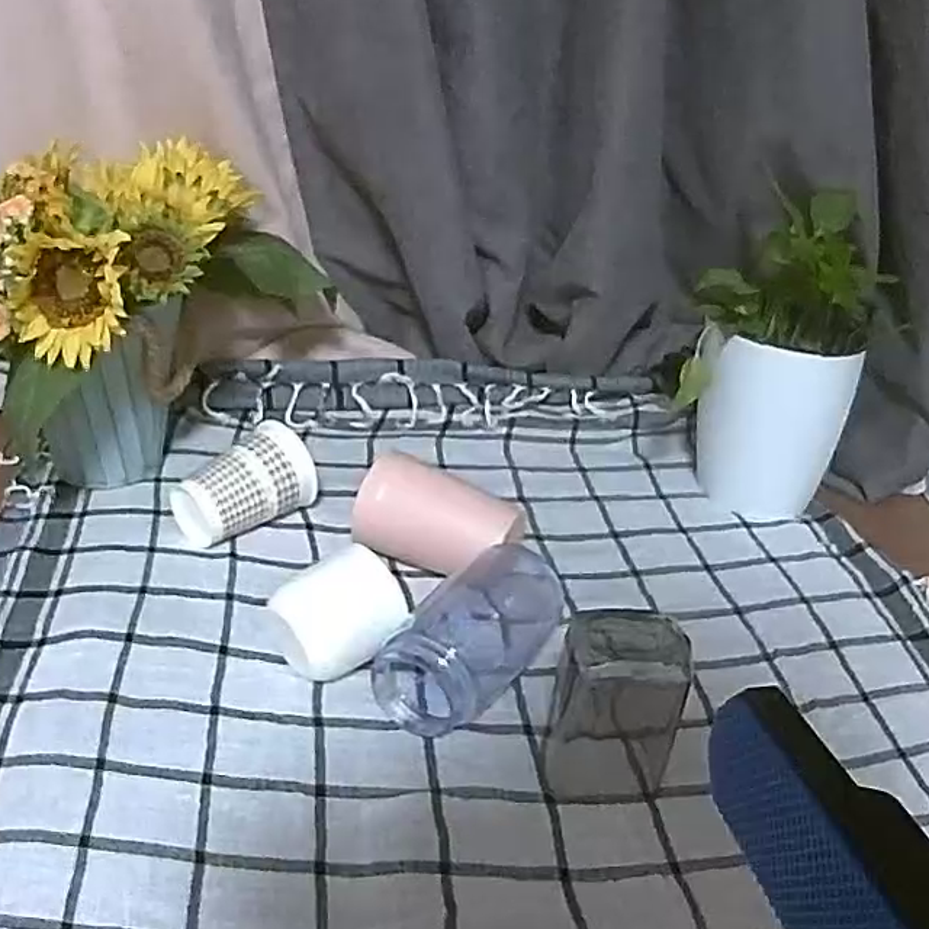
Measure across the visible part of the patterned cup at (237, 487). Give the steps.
Physical span ≈ 11.2 cm
Endpoints: (173, 520), (308, 453)
Apparent span = √((308 - 173)² + (520 - 453)²) = 151 px
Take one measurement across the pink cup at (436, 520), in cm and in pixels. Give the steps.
Physical span ≈ 6.9 cm
Endpoints: (415, 568), (457, 477)
Apparent span = √((457 - 415)² + (568 - 477)²) = 100 px
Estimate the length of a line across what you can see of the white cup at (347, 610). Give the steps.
Physical span ≈ 8.2 cm
Endpoints: (280, 654), (398, 578)
Apparent span = √((398 - 280)² + (654 - 578)²) = 140 px
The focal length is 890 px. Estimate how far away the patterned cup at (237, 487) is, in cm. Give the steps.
Depth = focal length × physical span / apparent span = 890 × 11.2 / 151 = 66.0 cm
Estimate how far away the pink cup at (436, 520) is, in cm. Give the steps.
Depth = focal length × physical span / apparent span = 890 × 6.9 / 100 = 61.4 cm
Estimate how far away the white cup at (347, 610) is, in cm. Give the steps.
Depth = focal length × physical span / apparent span = 890 × 8.2 / 140 = 52.1 cm
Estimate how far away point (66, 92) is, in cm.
71.3
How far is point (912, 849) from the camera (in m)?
0.070
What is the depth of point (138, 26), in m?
0.690
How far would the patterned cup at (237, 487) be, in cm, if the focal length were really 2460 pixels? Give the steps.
Depth = focal length × physical span / apparent span = 2460 × 11.2 / 151 = 182.5 cm
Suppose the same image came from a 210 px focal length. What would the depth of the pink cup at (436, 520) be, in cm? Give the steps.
Depth = focal length × physical span / apparent span = 210 × 6.9 / 100 = 14.5 cm
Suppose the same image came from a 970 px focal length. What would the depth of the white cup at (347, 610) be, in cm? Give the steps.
Depth = focal length × physical span / apparent span = 970 × 8.2 / 140 = 56.8 cm
